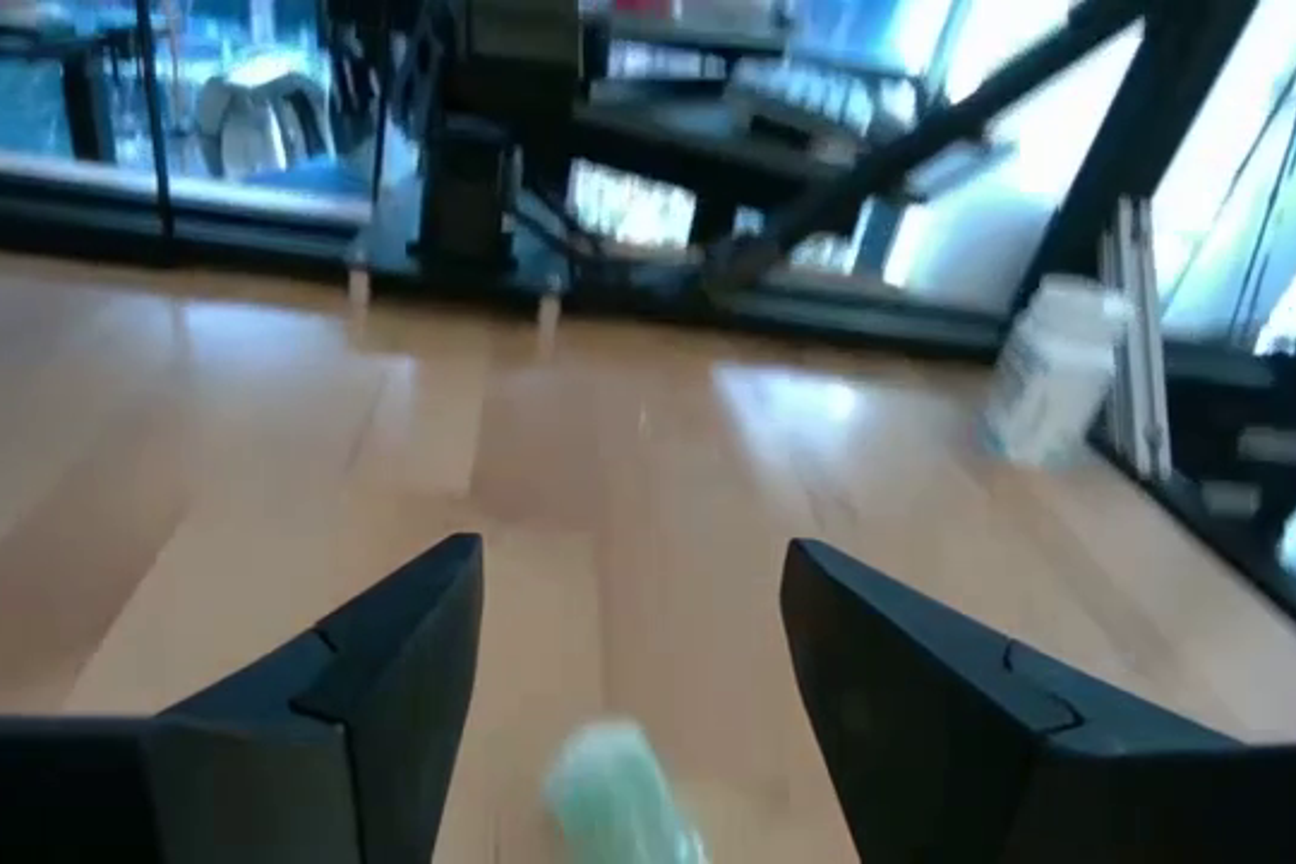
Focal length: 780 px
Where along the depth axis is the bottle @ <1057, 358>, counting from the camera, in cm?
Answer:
35.6cm
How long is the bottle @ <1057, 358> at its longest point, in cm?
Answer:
9.1cm
